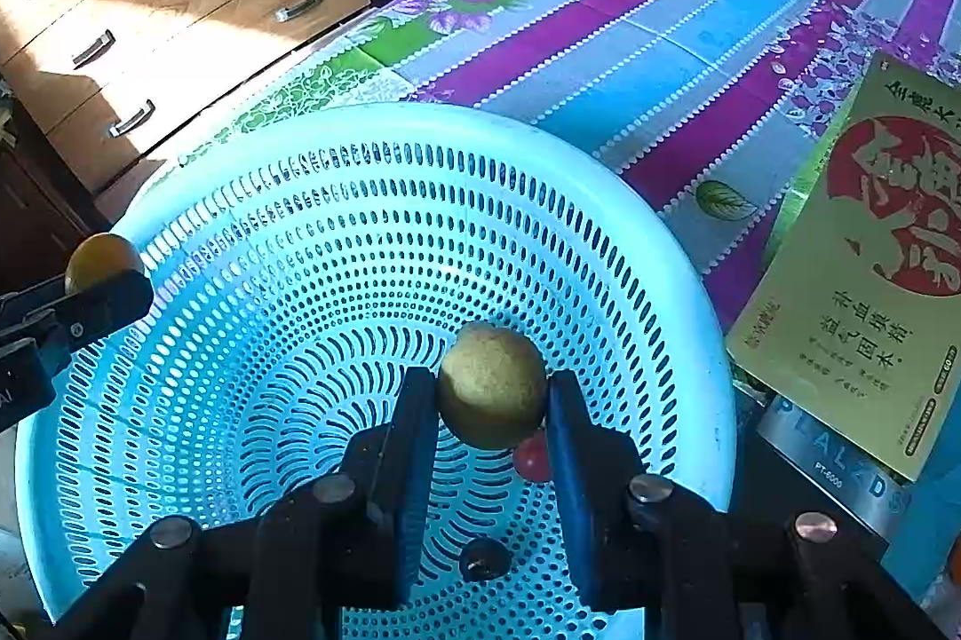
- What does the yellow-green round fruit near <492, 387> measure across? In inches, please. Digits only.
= 0.9
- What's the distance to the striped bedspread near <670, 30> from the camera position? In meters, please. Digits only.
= 0.512
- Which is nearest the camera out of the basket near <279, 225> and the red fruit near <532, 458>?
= red fruit
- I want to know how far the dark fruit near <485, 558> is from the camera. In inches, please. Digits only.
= 9.4
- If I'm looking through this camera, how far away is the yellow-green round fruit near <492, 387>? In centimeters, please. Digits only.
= 11.1
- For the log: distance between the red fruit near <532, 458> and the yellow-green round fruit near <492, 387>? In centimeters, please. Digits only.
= 17.7
